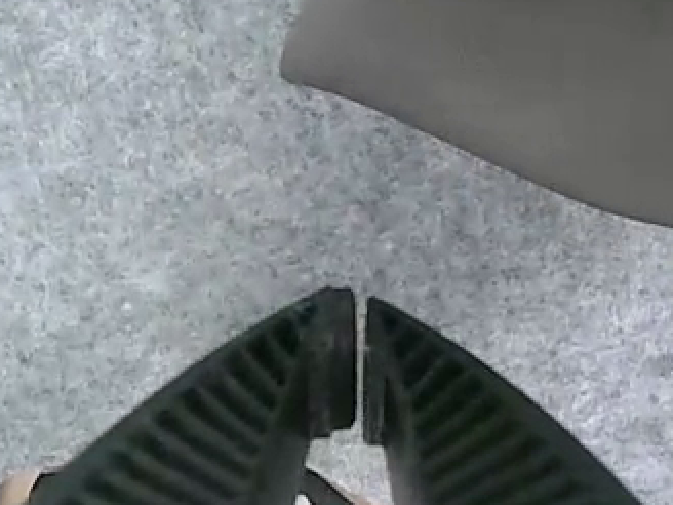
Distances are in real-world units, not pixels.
how far between point 126,29 and point 555,85
A rough figure will do.
101 millimeters
depth check: point 505,448 vs point 538,107, which is farther
point 538,107
At what distance from the camera does point 126,29 appear? A rough figure will do.
218 millimeters
Which object lies further away from the lens, point 300,136 or point 555,85?
point 300,136
What is the depth value of point 321,450? A rough figure will do.
267 millimeters
How far off is point 600,401 from whoever took this picture? A rough figure will do.
253 millimeters
